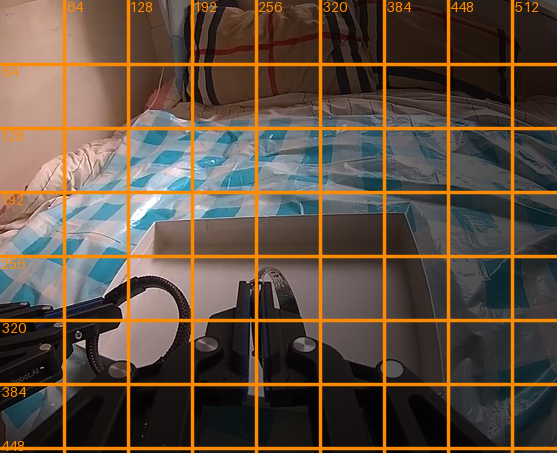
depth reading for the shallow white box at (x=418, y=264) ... 21.5 cm.
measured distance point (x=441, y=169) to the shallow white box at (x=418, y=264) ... 24.8 cm.
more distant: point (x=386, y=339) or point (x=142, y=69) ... Point (x=142, y=69).
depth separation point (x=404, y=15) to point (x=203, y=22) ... 12.2 cm.
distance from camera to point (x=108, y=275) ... 30.4 cm.
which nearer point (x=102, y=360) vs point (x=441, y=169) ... Point (x=102, y=360).
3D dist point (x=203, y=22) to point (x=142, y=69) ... 41.0 cm.
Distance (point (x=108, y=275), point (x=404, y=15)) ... 100.1 cm.
